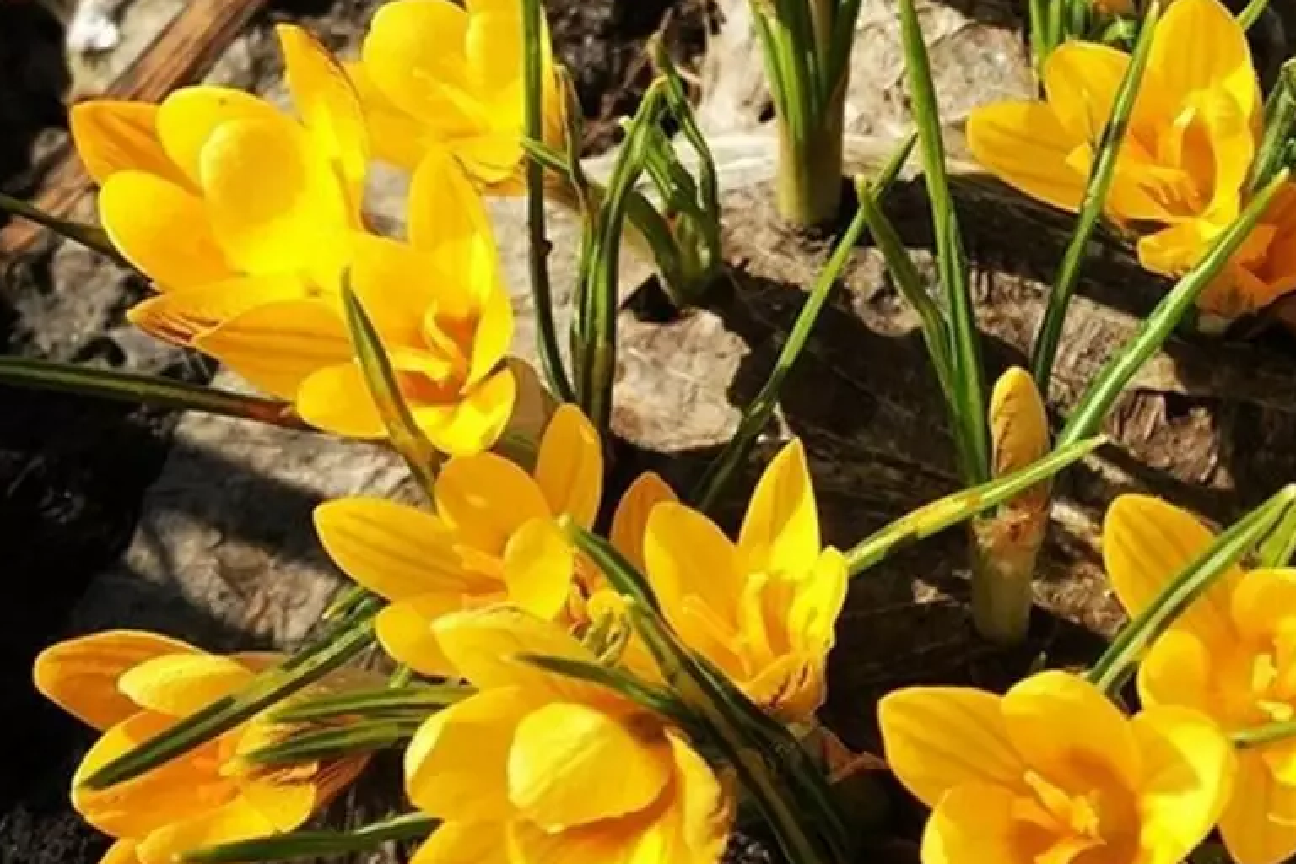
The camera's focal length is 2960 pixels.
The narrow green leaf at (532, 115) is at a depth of 35cm.
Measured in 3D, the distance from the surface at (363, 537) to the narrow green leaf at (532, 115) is 6cm.
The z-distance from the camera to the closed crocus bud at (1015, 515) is 35cm.
